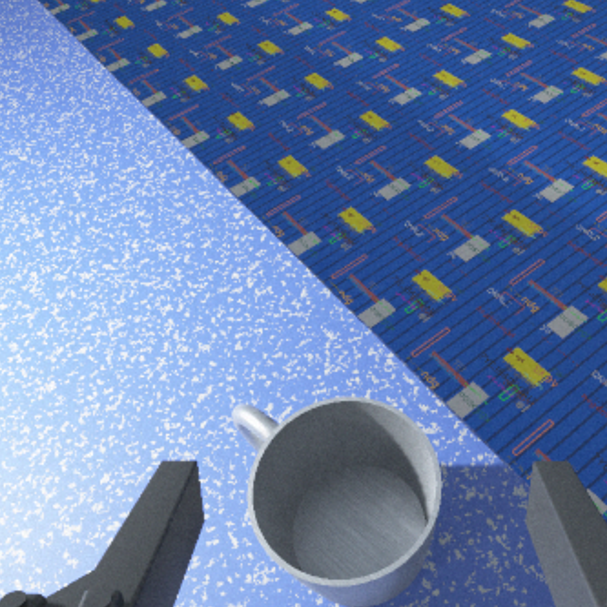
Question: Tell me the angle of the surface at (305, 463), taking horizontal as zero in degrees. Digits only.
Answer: 85

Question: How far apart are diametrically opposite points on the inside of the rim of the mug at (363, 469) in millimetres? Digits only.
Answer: 72

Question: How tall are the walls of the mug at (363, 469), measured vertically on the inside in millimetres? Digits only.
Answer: 57

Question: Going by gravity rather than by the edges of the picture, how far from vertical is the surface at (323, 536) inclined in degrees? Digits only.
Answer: 90

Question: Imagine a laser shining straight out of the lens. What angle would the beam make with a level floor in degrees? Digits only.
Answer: 50

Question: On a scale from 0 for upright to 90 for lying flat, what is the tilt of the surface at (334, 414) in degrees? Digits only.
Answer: 4

